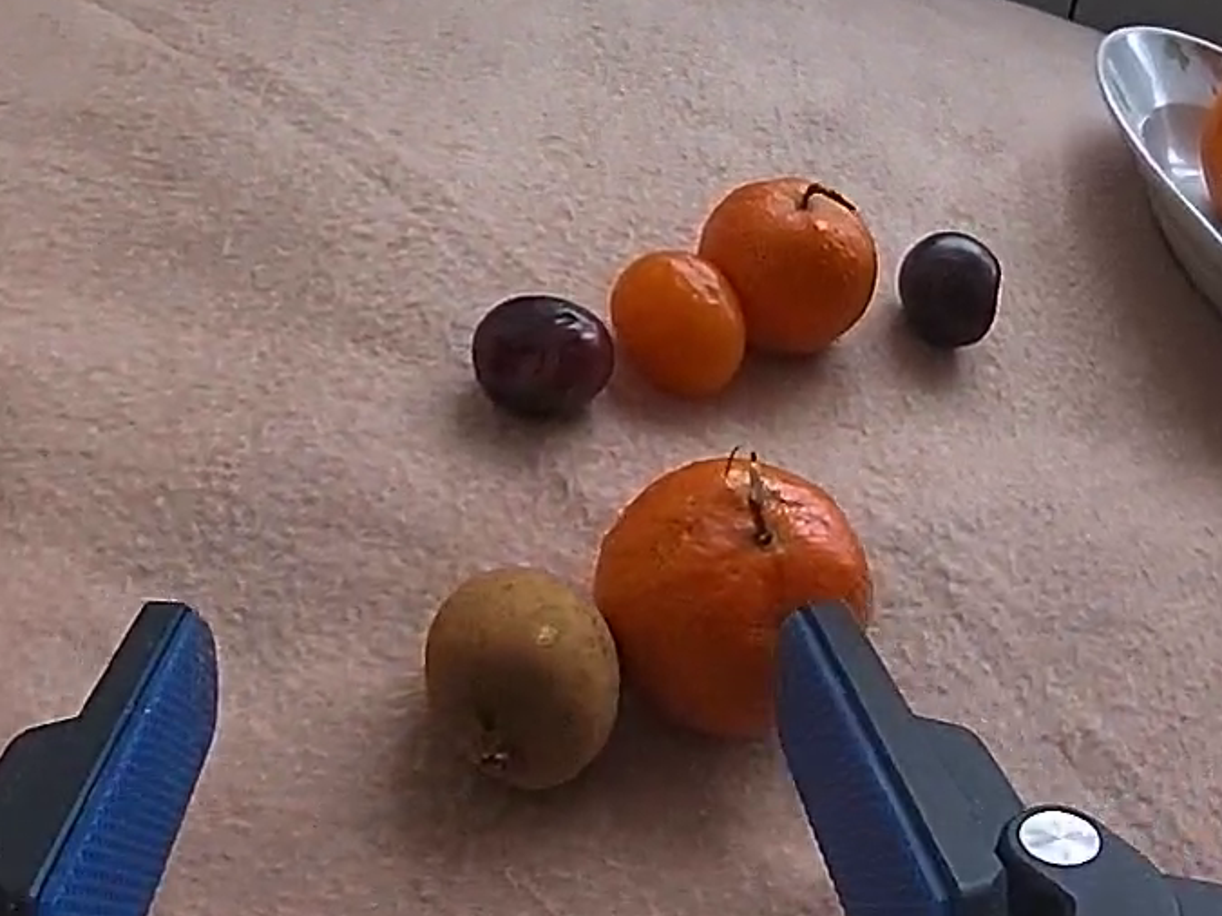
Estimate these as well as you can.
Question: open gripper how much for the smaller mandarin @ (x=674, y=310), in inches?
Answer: 1.1 in.

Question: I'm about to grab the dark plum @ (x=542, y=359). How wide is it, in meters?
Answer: 0.025 m.

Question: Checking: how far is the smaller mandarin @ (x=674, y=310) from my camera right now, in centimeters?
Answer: 20.6 cm.

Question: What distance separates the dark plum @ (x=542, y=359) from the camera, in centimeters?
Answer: 19.0 cm.

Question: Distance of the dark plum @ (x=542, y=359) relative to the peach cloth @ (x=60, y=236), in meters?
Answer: 0.096 m.

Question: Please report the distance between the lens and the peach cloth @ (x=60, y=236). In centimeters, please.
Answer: 20.4 cm.

